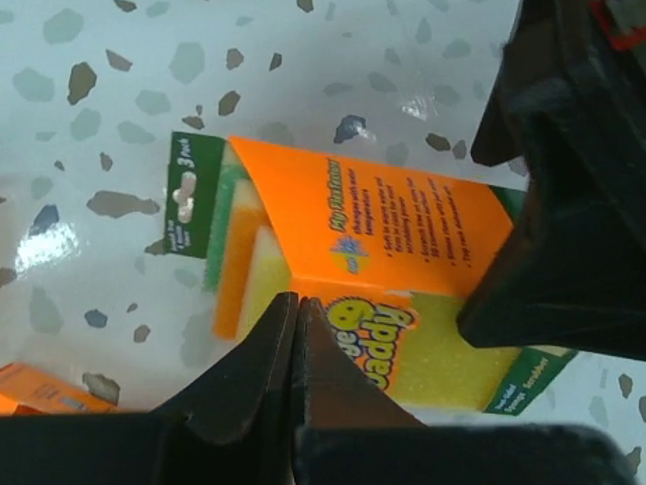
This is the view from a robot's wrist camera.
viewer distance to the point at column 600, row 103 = 0.092 m
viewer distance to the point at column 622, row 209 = 0.107 m
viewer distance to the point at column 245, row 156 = 0.196 m
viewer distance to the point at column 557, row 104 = 0.094 m
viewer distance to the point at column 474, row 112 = 0.287 m
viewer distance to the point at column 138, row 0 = 0.255 m
